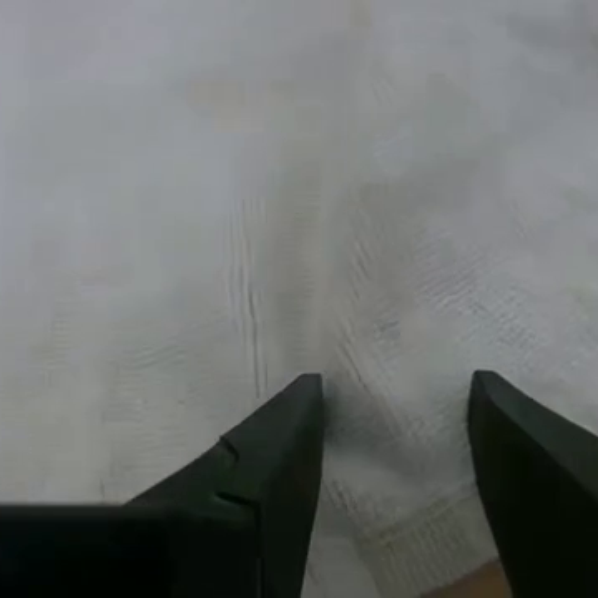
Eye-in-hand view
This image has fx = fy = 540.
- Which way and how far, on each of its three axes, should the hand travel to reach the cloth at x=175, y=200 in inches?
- left 2.3 inches, up 1.2 inches and forward 2.0 inches
